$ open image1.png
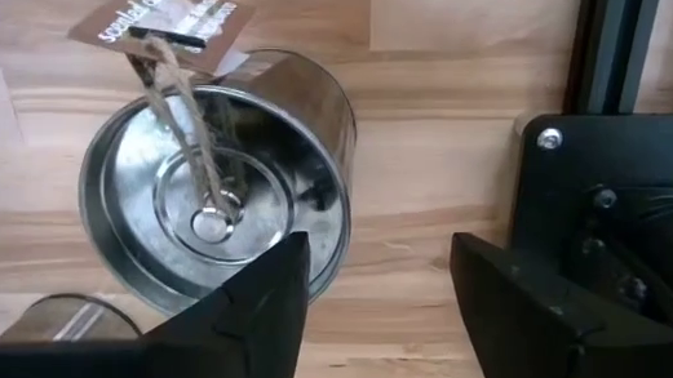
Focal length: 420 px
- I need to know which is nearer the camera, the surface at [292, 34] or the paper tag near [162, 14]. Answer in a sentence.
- Comparing the surface at [292, 34] with the paper tag near [162, 14], the nearer to the camera is the paper tag near [162, 14].
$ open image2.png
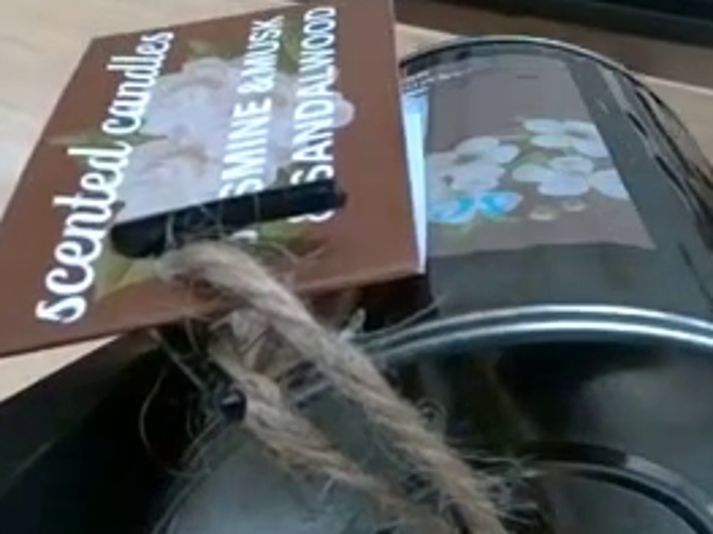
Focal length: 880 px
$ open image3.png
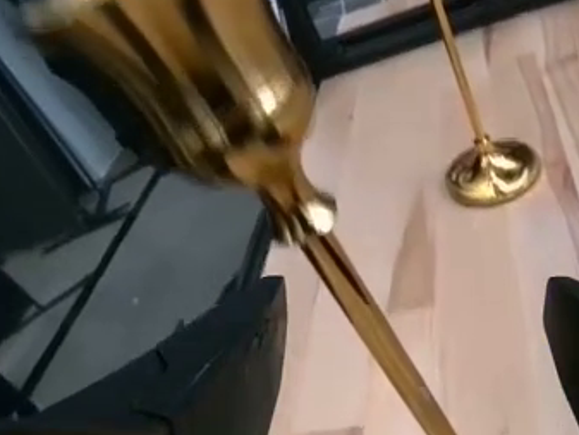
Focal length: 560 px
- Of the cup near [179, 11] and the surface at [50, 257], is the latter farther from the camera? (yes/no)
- Yes.
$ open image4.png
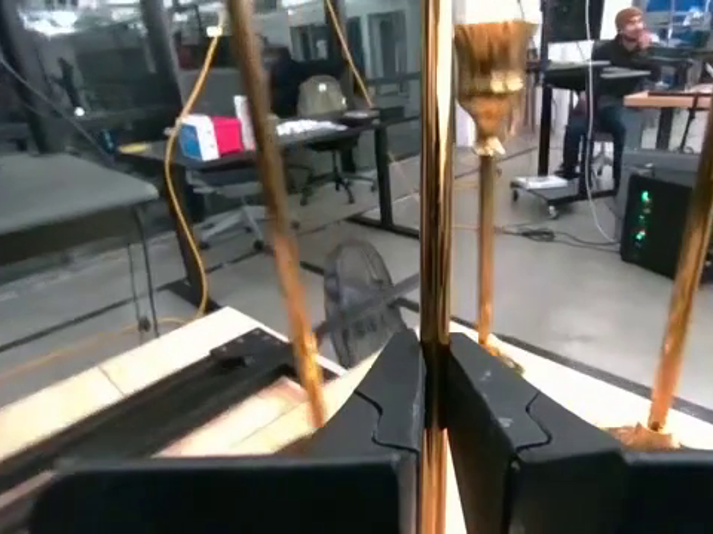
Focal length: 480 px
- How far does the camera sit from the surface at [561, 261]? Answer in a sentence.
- The surface at [561, 261] appears at a camera distance of 2.701 meters.
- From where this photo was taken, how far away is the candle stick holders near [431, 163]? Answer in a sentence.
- Along the camera's viewing axis, the candle stick holders near [431, 163] are 0.089 meters out.
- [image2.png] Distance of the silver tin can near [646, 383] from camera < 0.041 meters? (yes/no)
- No.
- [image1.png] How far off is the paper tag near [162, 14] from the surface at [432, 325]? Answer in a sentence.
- The 3D distance between the surface at [432, 325] and the paper tag near [162, 14] comes to 0.210 meters.
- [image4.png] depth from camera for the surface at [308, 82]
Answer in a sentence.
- The distance from the camera to the surface at [308, 82] is 3.553 meters.
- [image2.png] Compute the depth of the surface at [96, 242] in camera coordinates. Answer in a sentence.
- The distance from the camera to the surface at [96, 242] is 0.078 meters.
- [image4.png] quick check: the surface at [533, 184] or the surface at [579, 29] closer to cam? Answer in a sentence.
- Of the surface at [533, 184] and the surface at [579, 29], the one in front from the camera's view is the surface at [579, 29].
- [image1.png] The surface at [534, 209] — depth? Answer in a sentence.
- From where the picture was taken, the surface at [534, 209] is about 0.182 meters away.
